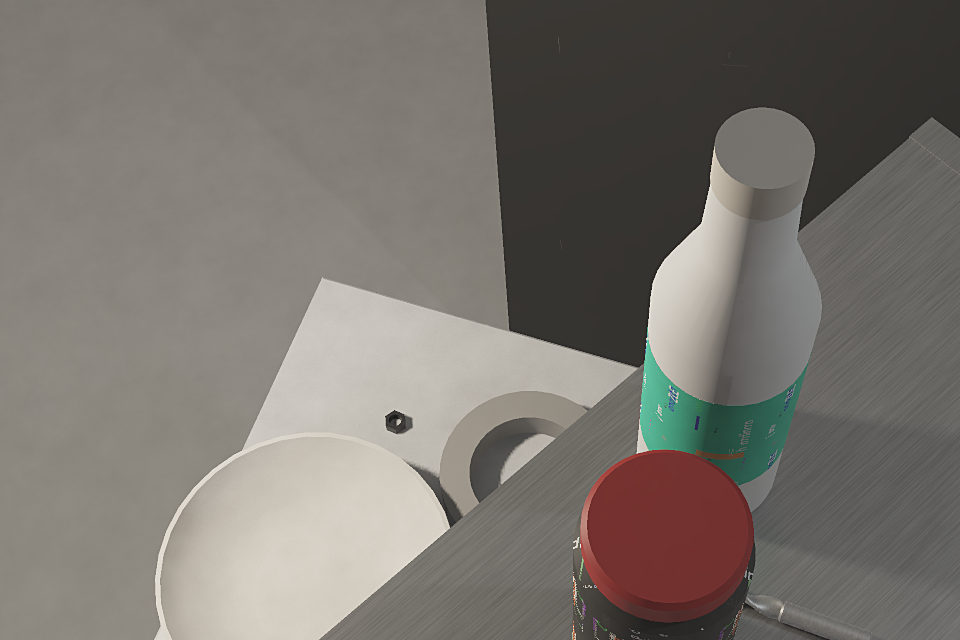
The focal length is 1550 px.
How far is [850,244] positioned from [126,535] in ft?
4.456

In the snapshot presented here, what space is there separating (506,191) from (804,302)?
109.1 cm

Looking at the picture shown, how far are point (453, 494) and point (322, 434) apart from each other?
0.302 feet

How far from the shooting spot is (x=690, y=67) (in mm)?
1332

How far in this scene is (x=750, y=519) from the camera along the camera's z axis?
0.497m

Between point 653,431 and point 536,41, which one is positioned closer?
point 653,431

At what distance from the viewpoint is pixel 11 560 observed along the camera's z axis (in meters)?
1.887

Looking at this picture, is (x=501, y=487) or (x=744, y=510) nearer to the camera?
(x=744, y=510)

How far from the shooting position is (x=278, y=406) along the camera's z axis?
104.5 centimetres

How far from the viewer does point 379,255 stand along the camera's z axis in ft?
6.802

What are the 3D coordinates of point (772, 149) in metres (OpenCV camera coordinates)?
(0.088, -0.051, 0.466)

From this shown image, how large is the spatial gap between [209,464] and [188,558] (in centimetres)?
98.1

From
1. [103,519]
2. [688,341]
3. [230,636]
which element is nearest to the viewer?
[688,341]

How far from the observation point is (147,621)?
6.038ft

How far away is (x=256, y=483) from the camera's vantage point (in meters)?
0.994

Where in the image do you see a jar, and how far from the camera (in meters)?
(662, 551), 0.492 meters

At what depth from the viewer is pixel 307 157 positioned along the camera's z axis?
7.078 ft

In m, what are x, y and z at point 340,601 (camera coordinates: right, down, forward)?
(-0.088, 0.177, 0.971)
